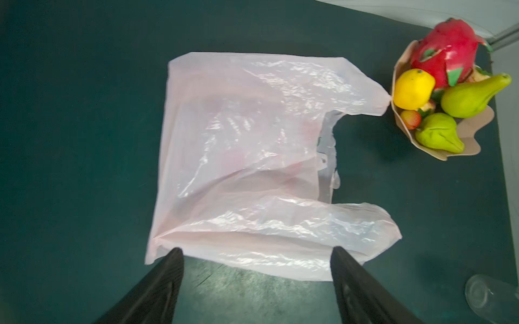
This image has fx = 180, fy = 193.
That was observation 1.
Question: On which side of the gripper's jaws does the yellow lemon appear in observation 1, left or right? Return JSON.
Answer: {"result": "right"}

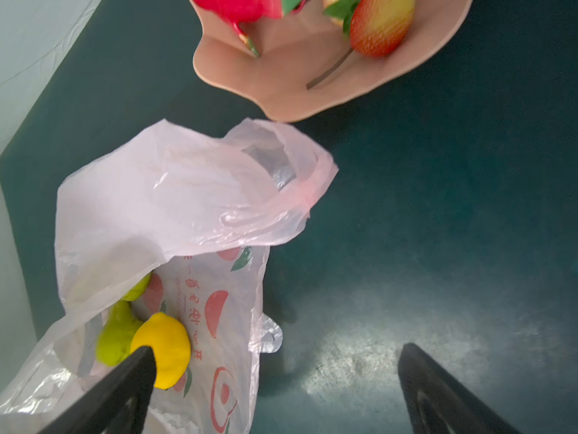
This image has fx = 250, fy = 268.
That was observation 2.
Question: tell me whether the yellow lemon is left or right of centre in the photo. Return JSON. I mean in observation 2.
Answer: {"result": "left"}

